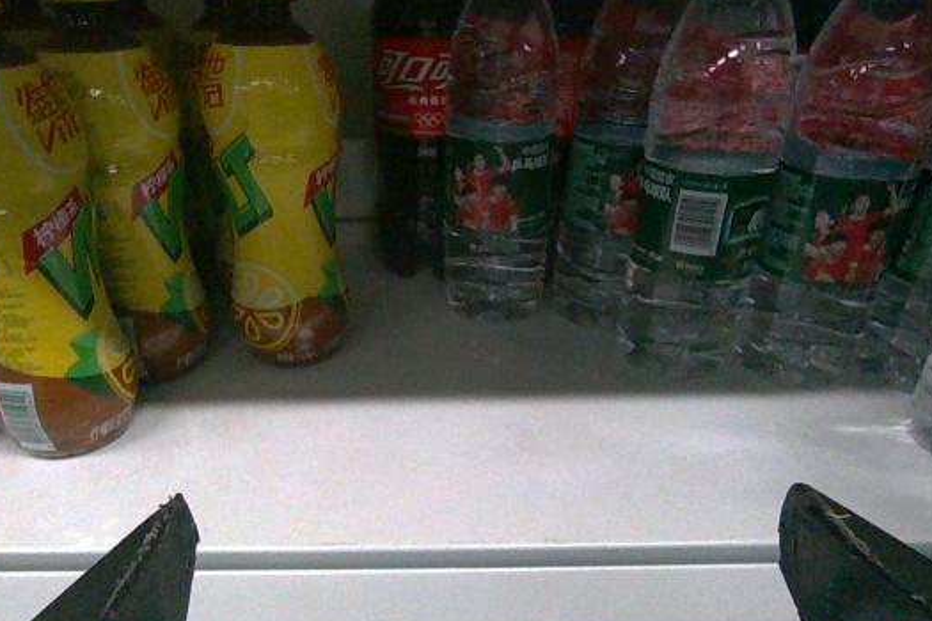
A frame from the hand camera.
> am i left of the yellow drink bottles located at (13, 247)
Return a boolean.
False
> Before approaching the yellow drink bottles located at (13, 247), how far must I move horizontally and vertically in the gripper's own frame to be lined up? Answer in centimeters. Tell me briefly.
You'd move 16.7 cm left and 2.6 cm down.
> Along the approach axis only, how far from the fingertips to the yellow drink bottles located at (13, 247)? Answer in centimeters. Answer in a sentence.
Ignoring sideways offset, the yellow drink bottles located at (13, 247) is ahead of the fingertips along the gripper's pointing direction by 18.8 cm.
